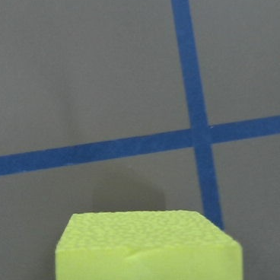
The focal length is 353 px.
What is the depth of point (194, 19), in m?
0.201
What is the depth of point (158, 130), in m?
0.194
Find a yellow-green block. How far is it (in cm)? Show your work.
Position in the image: (147, 251)
Edges: (55, 248), (241, 248)
Size in pixels = 241 − 55 = 186 px
Real size ≈ 6.1 cm
Distance from the camera = focal length × real size / size in pixels = 353 × 6.1 / 186 = 11.6 cm
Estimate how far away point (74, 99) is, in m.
0.192
